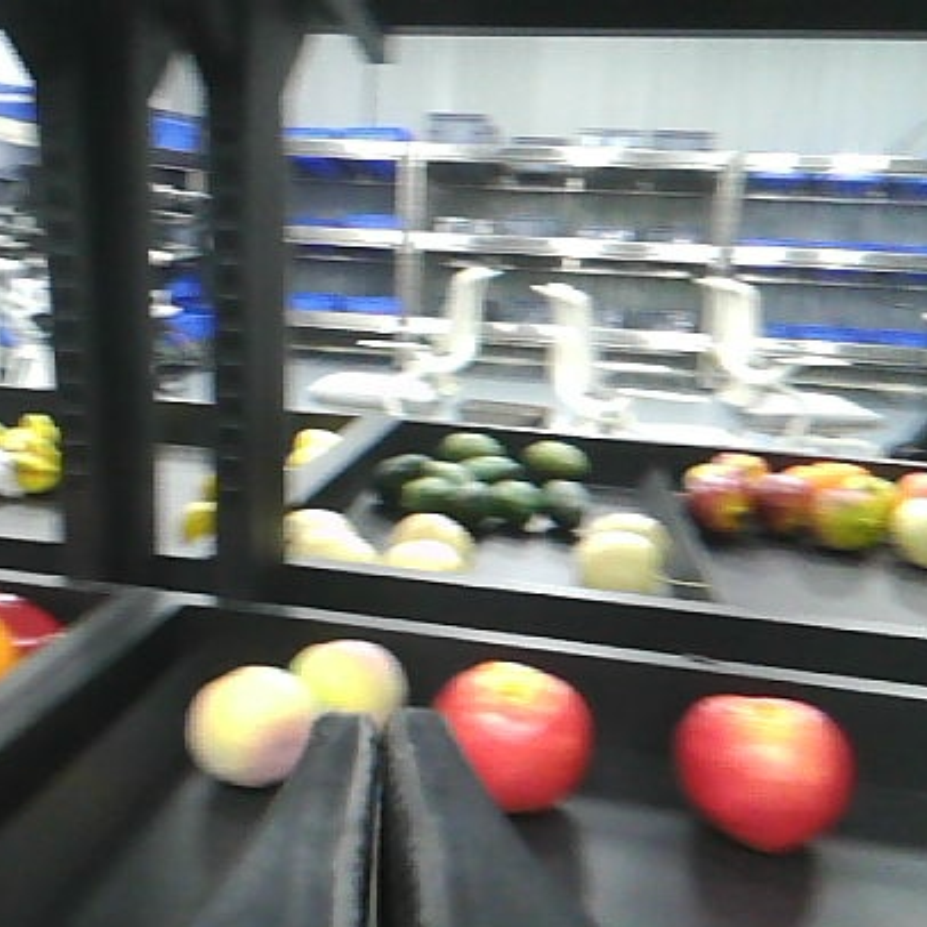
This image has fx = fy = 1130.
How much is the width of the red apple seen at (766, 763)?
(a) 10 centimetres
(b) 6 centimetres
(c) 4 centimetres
a
